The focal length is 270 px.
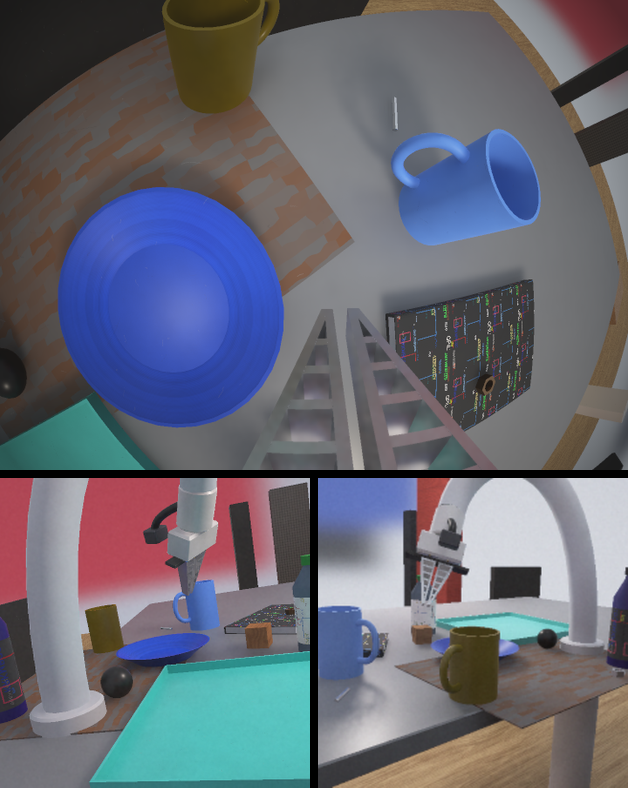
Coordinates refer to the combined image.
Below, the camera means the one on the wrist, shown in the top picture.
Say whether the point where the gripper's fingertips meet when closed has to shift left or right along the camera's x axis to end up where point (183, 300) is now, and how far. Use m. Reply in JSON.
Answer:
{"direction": "left", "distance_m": 0.101}

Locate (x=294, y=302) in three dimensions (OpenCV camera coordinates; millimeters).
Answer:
(-14, 50, 198)

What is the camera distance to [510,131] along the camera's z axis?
32.0 cm

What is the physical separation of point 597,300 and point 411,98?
23.73 inches

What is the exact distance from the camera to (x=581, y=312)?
0.328 metres

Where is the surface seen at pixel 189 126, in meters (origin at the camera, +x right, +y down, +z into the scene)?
(-0.101, -0.089, 0.195)

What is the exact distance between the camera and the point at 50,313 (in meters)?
0.140

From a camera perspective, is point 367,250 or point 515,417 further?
point 515,417

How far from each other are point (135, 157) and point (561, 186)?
2.023ft

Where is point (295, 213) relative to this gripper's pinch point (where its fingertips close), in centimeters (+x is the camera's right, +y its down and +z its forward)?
(-2.3, -5.0, 10.6)

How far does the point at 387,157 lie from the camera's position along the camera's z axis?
24.2cm

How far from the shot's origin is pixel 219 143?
20.0cm

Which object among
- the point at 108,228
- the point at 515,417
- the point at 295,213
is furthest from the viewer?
the point at 515,417

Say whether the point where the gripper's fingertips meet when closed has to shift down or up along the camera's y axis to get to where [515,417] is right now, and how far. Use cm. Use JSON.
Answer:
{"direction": "down", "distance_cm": 21.9}

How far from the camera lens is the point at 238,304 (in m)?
0.178

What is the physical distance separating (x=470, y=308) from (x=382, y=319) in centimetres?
9.2

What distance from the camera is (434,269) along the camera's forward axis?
23.6 cm

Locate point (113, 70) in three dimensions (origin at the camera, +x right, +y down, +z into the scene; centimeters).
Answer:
(-19.5, -16.0, 18.1)

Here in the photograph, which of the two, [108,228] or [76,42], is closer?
[108,228]

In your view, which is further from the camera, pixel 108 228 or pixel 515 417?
pixel 515 417

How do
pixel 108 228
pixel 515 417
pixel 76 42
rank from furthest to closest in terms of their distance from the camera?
pixel 76 42 → pixel 515 417 → pixel 108 228

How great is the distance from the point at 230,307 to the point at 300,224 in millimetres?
80

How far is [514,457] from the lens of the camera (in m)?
0.240

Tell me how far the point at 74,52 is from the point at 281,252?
0.551 m

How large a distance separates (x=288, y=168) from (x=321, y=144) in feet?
0.126

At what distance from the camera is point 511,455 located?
0.238 meters

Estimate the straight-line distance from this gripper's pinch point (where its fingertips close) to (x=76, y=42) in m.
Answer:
0.603
